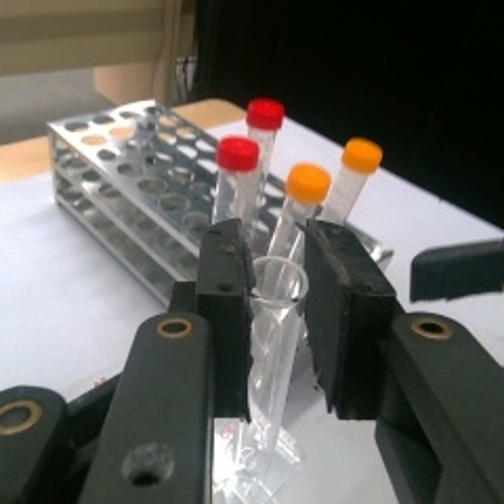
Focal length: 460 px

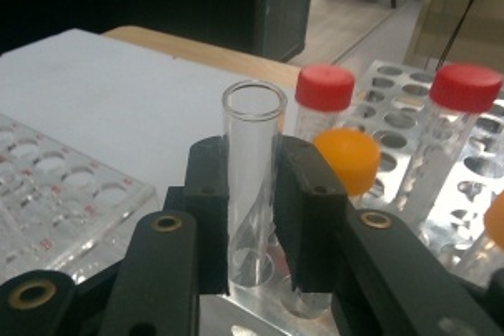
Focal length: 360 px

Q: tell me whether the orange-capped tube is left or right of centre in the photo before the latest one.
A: right
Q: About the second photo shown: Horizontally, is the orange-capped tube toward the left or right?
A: right
